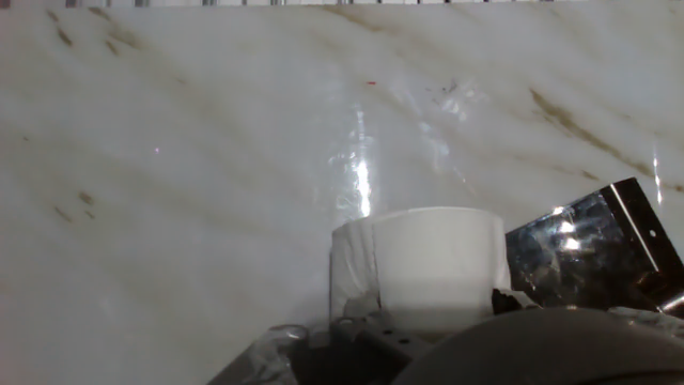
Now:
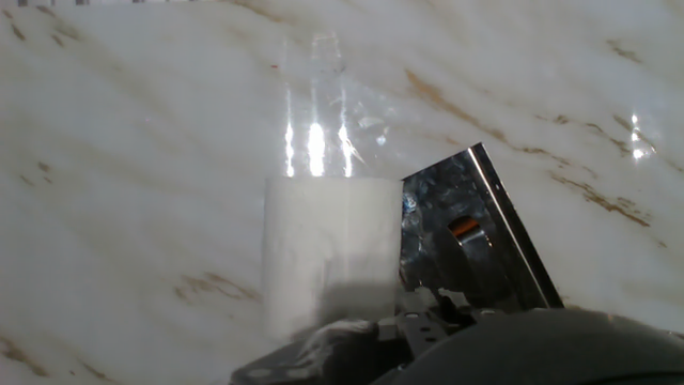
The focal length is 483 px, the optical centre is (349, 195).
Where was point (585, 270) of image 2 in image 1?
out of view
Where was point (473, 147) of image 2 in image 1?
[618, 184]
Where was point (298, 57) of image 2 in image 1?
[399, 72]
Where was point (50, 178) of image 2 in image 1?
[92, 212]
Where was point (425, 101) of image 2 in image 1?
[554, 126]
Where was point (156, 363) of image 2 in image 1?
out of view
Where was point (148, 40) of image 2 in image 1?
[220, 49]
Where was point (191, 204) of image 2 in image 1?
[266, 248]
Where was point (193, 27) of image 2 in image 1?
[275, 35]
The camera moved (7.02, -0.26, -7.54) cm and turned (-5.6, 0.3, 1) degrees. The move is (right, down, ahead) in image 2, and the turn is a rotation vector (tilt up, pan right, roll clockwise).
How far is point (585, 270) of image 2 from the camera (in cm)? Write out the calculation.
Match in image 1: out of view, so can't triangulate
Depth by eye ≈ 38.9 cm
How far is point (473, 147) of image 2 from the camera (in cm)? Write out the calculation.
Match in image 1: (618, 184)
Lens distortion: small
Corrected for the turn = (618, 184) rotated by (5.6, -0.3, -1) degrees = (616, 132)
Shift in x = 616 - 473 = 143 px
Pixels from centre = 616 - 349 = 267 px
Depth = (focal length · move right - pixels from centre · move ahead) / shift = (483 · 7.02 - 267 · (-7.54)) / 143 = (3390.66 - (-2013.18)) / 143 = 5403.84 / 143 = 37.8 cm
